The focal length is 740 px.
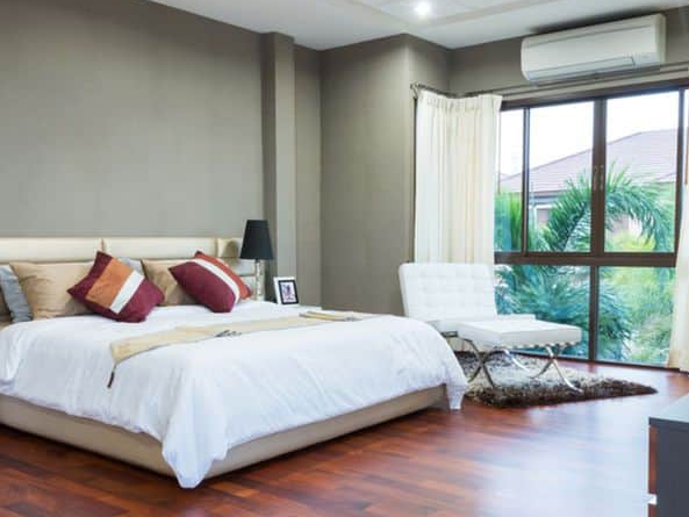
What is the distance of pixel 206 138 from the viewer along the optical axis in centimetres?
583

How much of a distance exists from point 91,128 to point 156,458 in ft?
9.09

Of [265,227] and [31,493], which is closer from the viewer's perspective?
[31,493]

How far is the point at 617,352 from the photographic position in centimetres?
601

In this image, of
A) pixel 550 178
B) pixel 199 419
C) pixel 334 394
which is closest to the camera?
pixel 199 419

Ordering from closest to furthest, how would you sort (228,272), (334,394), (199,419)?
(199,419) → (334,394) → (228,272)

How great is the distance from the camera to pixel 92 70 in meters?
5.07

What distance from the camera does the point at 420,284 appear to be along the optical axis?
220 inches

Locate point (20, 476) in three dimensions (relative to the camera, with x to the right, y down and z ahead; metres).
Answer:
(-1.43, 0.96, 3.21)

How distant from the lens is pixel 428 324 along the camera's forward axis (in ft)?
15.4

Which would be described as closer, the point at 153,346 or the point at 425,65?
the point at 153,346

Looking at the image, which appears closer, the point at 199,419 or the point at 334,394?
the point at 199,419

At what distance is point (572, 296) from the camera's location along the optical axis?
6226mm

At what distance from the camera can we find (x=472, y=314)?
561 centimetres

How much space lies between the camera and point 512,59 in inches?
250

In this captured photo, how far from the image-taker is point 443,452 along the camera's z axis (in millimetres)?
3581

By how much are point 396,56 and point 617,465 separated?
160 inches

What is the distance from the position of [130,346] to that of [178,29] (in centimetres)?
315

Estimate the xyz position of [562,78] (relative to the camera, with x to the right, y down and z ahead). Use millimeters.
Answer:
(1782, -1464, 6044)

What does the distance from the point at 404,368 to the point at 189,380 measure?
1.46m

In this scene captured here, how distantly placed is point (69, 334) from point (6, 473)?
2.42 feet

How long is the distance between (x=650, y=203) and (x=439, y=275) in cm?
179

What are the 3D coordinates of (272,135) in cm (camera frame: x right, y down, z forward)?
(-60, -103, 623)
